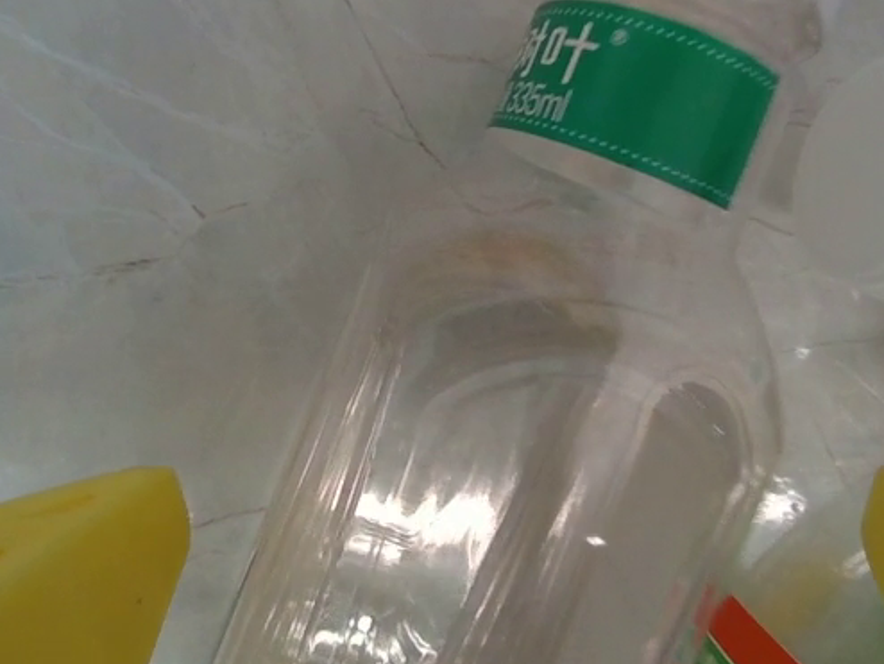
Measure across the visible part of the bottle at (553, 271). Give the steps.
True span ≈ 8.0 cm
Endpoints: (410, 211), (772, 365)
Span in pixels = √((772 − 410)² + (365 − 211)²) = 393 px
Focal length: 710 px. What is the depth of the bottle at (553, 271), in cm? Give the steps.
Distance = focal length × true span / span in pixels = 710 × 8.0 / 393 = 14.5 cm
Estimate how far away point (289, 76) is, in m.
0.121
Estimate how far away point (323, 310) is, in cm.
12.6
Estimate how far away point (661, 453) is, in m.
0.141
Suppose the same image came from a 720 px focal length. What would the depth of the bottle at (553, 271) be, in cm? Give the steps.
Distance = focal length × true span / span in pixels = 720 × 8.0 / 393 = 14.7 cm
